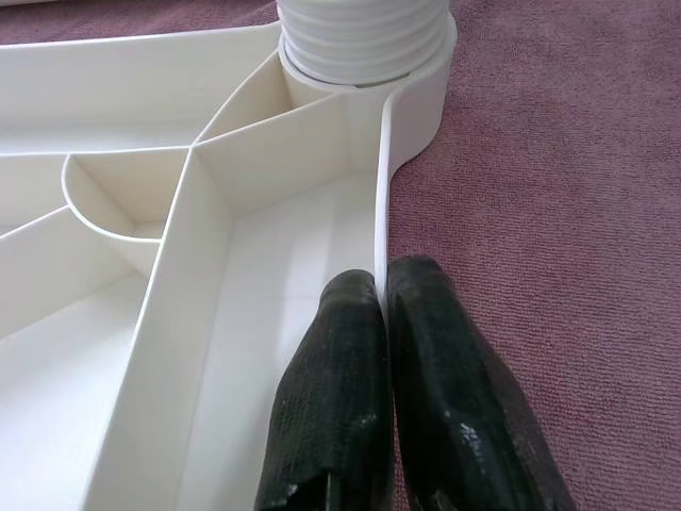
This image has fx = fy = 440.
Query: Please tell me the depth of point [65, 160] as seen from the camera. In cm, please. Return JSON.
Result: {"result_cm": 14.9}
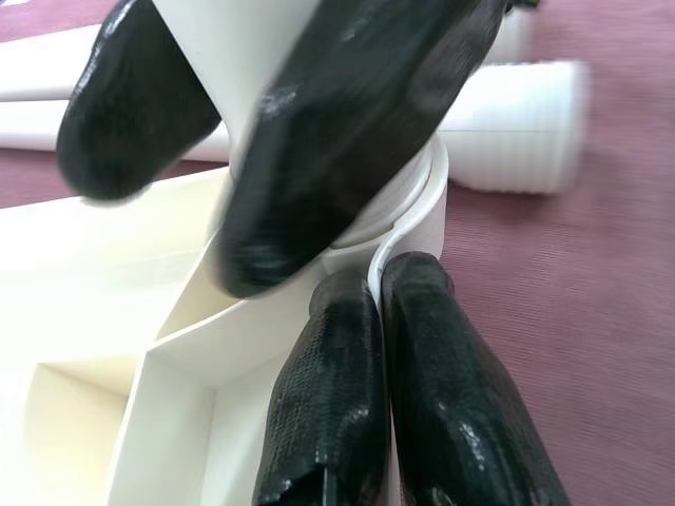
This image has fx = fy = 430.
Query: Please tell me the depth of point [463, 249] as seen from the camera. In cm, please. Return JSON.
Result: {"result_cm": 16.7}
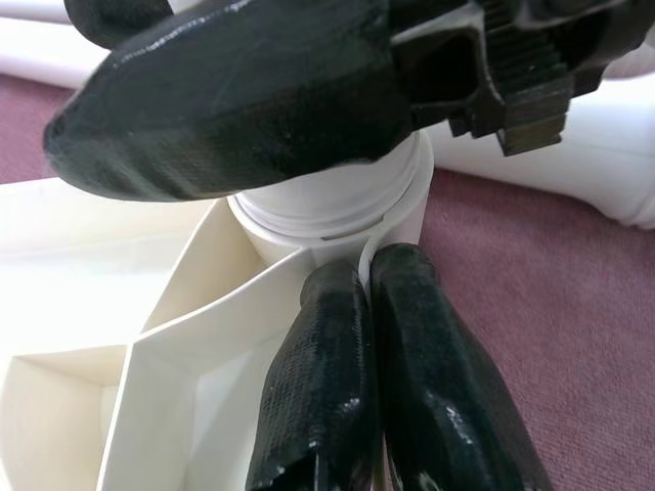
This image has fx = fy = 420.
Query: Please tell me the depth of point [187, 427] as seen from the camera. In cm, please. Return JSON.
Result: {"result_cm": 12.1}
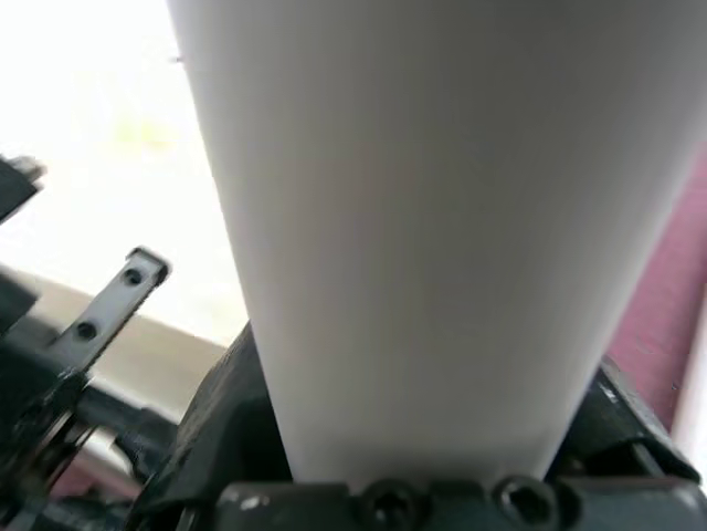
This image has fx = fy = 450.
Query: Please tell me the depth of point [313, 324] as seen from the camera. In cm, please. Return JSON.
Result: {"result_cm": 5.5}
